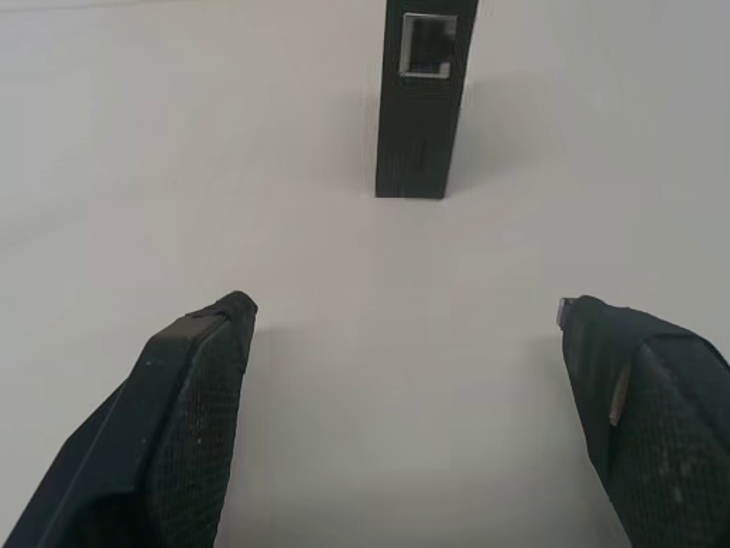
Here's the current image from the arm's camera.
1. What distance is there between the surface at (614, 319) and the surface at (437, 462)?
3.9 centimetres
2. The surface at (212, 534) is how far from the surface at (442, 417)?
4.6 centimetres
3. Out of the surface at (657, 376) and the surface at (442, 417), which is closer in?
the surface at (657, 376)
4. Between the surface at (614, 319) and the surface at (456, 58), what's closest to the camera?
the surface at (614, 319)
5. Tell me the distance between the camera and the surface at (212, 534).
7.6 centimetres
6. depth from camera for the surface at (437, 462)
9.8 centimetres
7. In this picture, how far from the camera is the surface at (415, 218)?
14.9 centimetres
